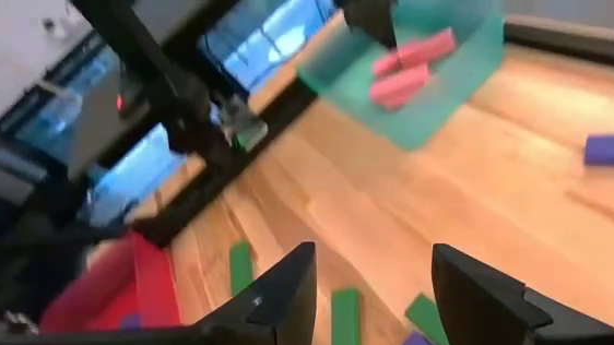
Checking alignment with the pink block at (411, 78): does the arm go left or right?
Right
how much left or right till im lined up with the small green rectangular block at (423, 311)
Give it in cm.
Right by 5.0 centimetres
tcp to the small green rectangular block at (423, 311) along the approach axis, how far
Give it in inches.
Roughly 5.9 inches
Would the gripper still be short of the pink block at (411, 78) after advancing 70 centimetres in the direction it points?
No
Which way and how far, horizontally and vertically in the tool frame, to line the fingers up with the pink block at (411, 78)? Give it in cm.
Right by 6.5 centimetres, then up by 3.9 centimetres
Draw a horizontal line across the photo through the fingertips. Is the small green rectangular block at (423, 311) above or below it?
Below
